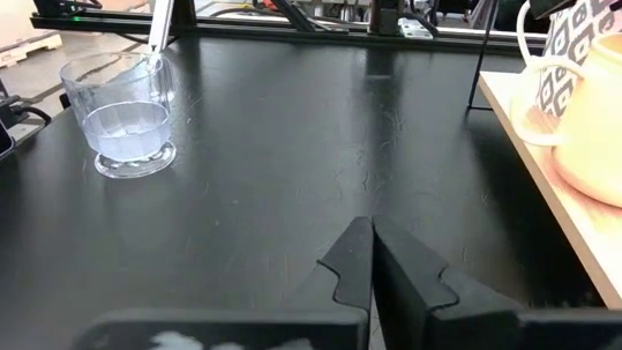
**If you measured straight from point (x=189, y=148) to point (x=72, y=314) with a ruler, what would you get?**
around 18.1 cm

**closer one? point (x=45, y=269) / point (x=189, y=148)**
point (x=45, y=269)

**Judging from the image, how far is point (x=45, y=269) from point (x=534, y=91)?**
around 41.5 cm

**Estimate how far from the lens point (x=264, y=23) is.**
around 66.3 cm

